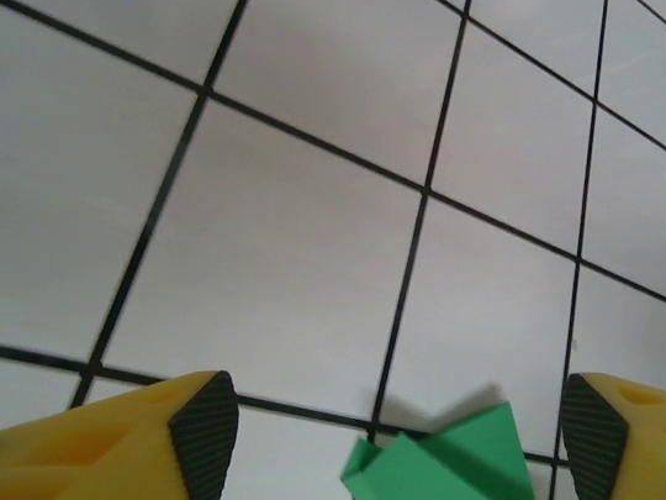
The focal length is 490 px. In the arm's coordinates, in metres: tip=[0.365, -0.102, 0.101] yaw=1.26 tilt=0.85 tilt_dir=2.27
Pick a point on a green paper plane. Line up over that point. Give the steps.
Green paper plane: pixel (470, 466)
Where the gripper would land: (262, 365)
Error right in the image ≈ 0.088 m
Error up in the image ≈ -0.043 m
Image right, in the arm's axes = (cos(yaw), sin(yaw)) = (cos(1.26), sin(1.26)) = (0.306, 0.952)
Image up, in the arm's axes = (-sin(yaw), cos(yaw)) = (-0.952, 0.306)
Move = error right × image right + error up × image up = 0.088 × (0.306, 0.952) + (-0.043) × (-0.952, 0.306) = (0.068, 0.071) m
Target = tip + move = (0.365, -0.102) + (0.068, 0.071) = (0.433, -0.031) m
Length of the move = √(0.068² + 0.071²) = 0.098 m
Lined up to begin with (within 0.02 m)? 0.098 ≥ 0.02, so no
